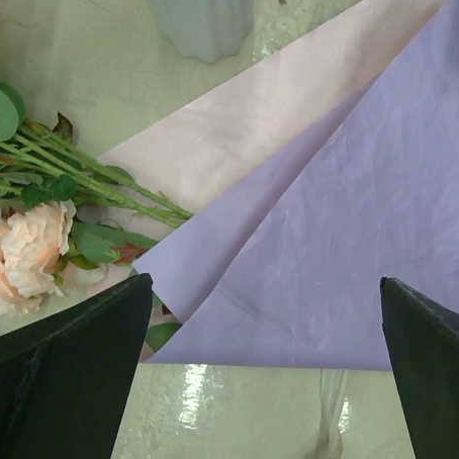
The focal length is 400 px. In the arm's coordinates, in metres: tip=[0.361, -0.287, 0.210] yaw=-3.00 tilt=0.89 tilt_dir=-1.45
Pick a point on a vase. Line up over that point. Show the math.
Vase: at (202, 11)
Where the gripper would land: (266, 263)
Error right in the picture ≈ -0.045 m
Error up in the picture ≈ 0.170 m
Picture right, in the arm's axes = (cos(yaw), sin(yaw)) = (cos(-3.00), sin(-3.00)) = (-0.990, -0.141)
Picture up, in the arm's axes = (-sin(yaw), cos(yaw)) = (0.141, -0.990)
Move = error right · picture right + error up · picture up = -0.045 · (-0.990, -0.141) + 0.170 · (0.141, -0.990) = (0.069, -0.162) m
New position = tip + move = (0.361, -0.287) + (0.069, -0.162) = (0.430, -0.449) m
Length of the move = √(0.069² + (-0.162)²) = 0.176 m
Lined up before the move (within 0.02 m)? 0.176 ≥ 0.02, so no
